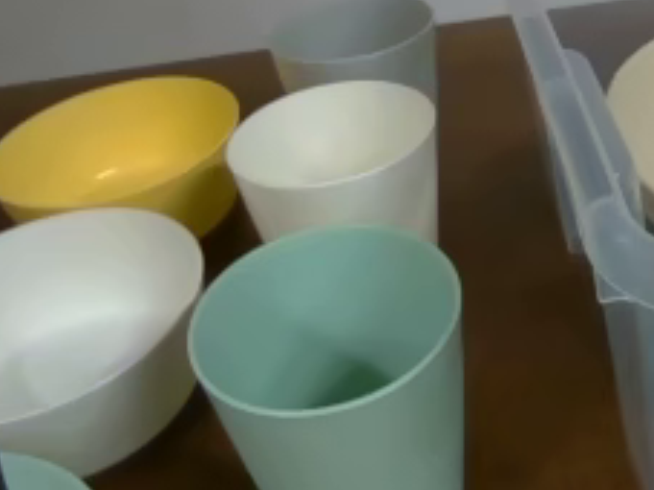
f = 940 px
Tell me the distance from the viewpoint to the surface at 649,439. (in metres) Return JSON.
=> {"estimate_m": 0.204}
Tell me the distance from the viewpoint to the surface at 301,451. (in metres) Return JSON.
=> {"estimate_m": 0.241}
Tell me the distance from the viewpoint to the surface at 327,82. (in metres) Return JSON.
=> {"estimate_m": 0.390}
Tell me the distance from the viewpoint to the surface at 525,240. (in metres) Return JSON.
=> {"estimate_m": 0.393}
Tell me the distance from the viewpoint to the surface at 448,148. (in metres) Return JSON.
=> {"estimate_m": 0.466}
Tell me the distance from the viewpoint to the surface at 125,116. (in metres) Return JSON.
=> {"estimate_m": 0.500}
